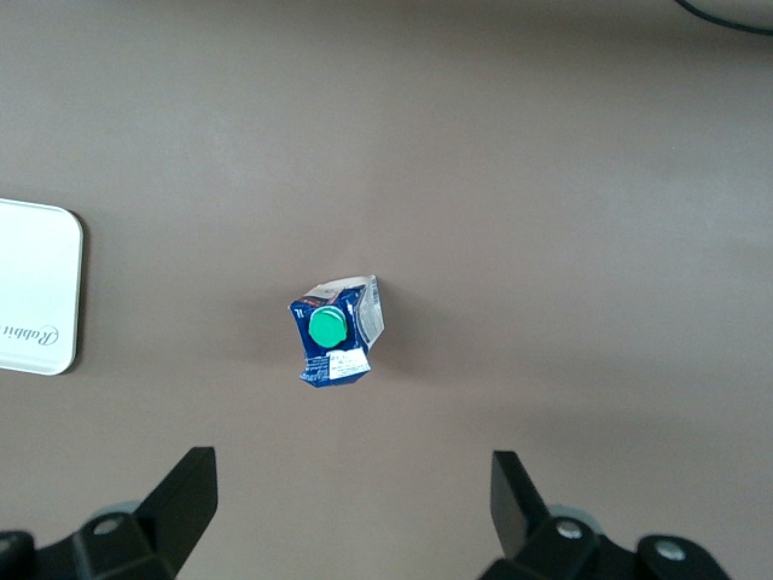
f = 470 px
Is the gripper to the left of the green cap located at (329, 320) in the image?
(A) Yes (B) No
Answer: B
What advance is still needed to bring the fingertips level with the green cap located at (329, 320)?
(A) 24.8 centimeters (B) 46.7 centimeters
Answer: A
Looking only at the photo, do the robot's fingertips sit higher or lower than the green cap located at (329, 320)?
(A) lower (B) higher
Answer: A
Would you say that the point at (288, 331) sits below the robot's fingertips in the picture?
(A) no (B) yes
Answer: A
